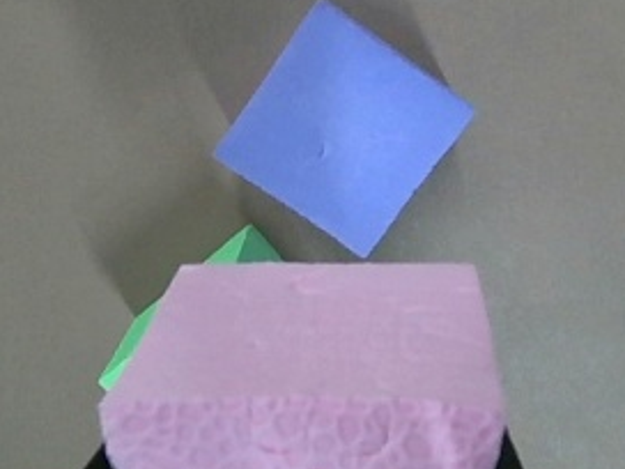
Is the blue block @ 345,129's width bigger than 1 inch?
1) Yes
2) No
1

